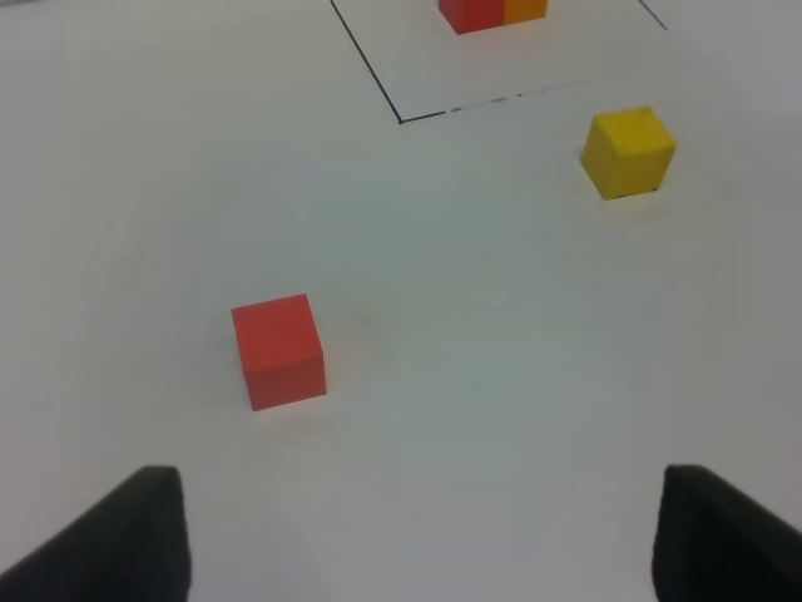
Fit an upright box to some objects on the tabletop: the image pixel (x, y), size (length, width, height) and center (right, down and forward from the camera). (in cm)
1. red cube: [281, 353], [4.2, 3.9, 4.0], [-6.3, 2.9, 40.1] cm

